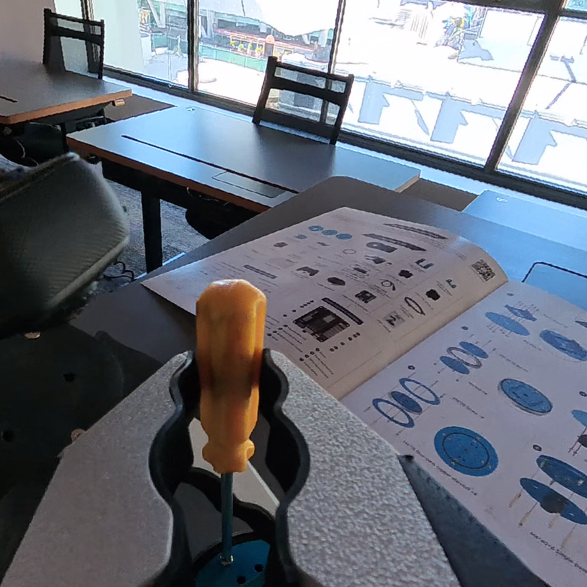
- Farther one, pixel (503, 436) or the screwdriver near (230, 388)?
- Pixel (503, 436)
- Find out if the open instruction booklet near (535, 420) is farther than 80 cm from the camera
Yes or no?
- No
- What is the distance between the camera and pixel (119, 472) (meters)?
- 0.082 m
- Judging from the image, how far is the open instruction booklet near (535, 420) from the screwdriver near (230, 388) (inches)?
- 11.2 in
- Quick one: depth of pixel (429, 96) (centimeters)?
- 358.6 cm
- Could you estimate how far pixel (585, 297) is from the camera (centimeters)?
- 49.9 cm
